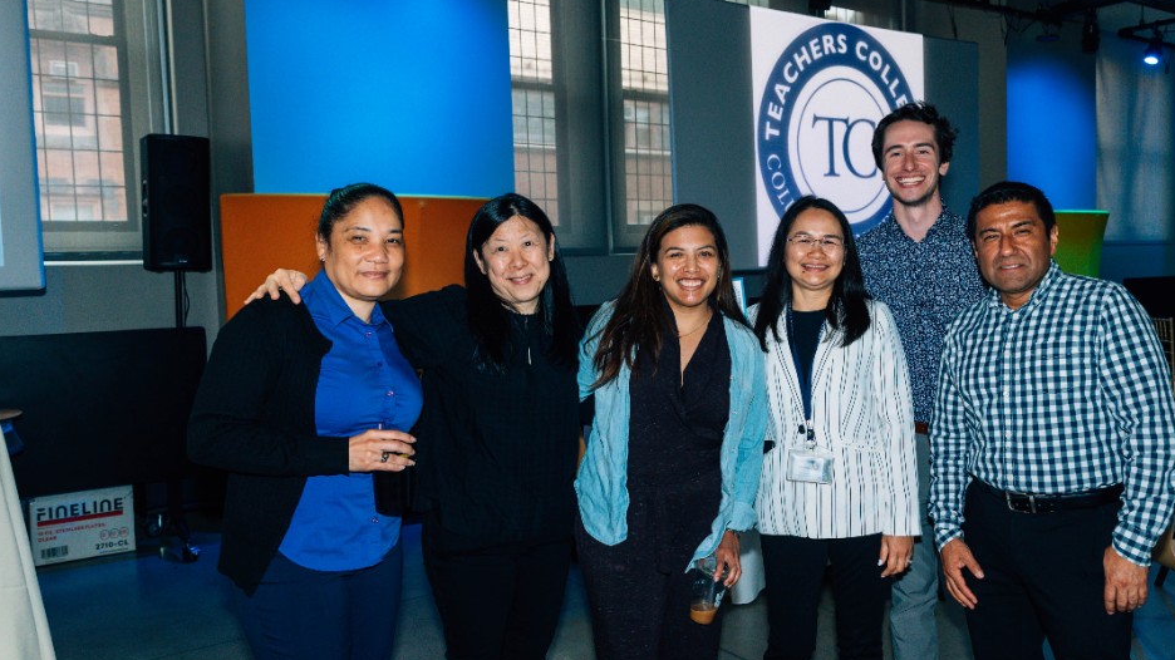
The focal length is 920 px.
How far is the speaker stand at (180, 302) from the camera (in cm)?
523.8
